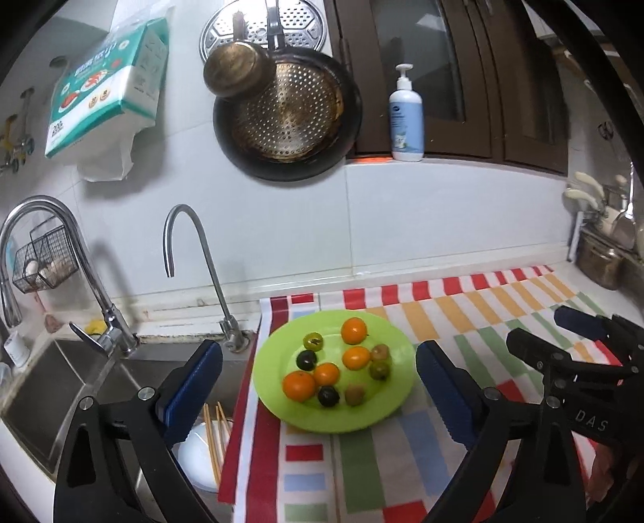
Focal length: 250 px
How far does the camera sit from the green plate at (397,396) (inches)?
I'd estimate 10.0 in.
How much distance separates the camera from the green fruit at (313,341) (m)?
The camera is 0.345 m from the green fruit at (313,341).
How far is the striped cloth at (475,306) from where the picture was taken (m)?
About 0.399 m from the camera.
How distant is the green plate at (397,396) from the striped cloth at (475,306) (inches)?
Close to 10.4 in.
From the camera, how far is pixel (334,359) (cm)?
It's 33.7 cm away.
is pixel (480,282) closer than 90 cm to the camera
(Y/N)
Y.
